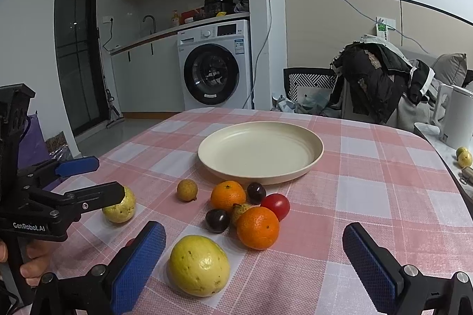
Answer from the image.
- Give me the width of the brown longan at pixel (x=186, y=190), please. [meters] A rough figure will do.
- I'd put it at 0.03 m.
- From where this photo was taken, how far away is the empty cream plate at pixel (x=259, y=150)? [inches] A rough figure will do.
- Depth: 15 in.
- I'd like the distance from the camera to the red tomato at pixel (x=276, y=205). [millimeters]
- The depth is 227 mm.
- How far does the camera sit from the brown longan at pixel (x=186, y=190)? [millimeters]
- The camera is 267 mm from the brown longan at pixel (x=186, y=190).
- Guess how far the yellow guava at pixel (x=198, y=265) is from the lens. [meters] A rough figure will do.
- I'd estimate 0.15 m.
